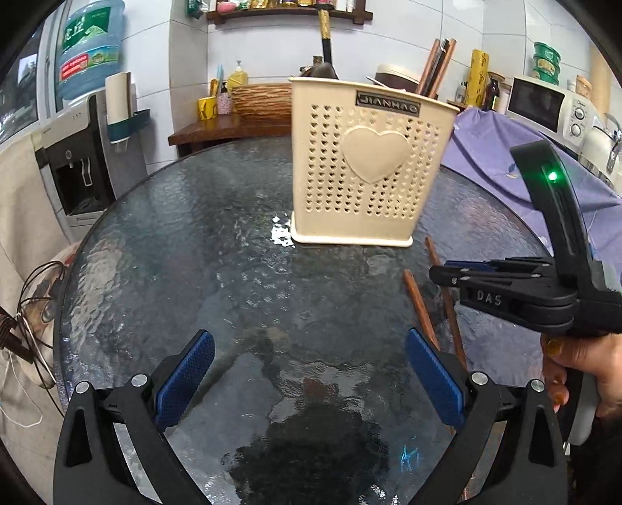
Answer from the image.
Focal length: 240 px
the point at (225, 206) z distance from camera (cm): 29.1
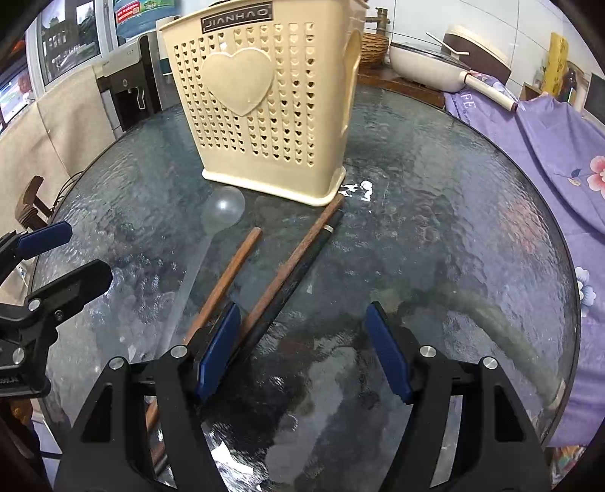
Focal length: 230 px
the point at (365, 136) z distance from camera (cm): 26.8
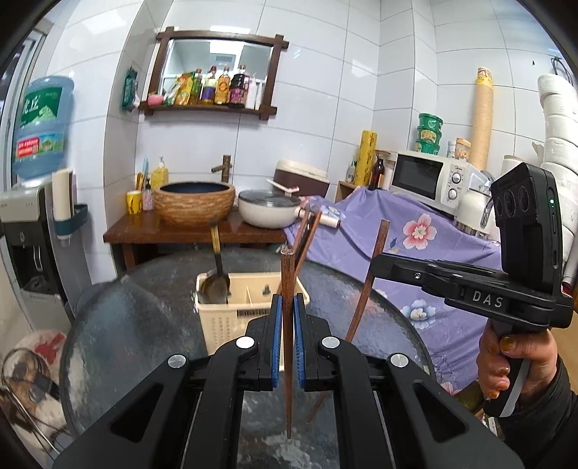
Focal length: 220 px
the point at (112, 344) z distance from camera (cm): 28.2
